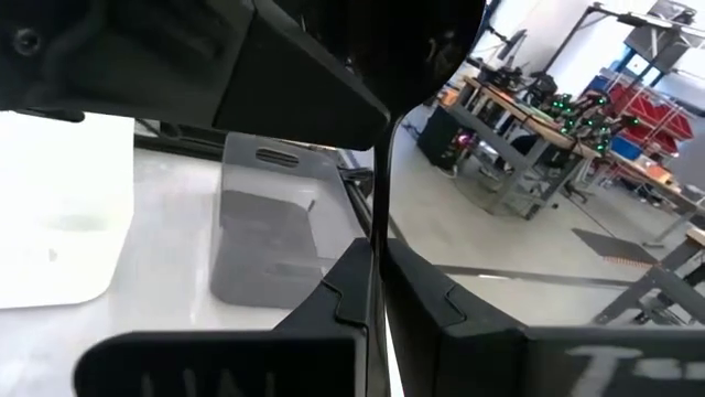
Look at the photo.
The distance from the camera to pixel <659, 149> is 488.5 cm.
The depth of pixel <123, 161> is 34.2 cm.
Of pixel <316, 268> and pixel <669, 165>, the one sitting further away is pixel <669, 165>.
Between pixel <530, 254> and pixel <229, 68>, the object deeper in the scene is pixel <530, 254>.
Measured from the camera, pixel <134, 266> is 31.9 cm away.
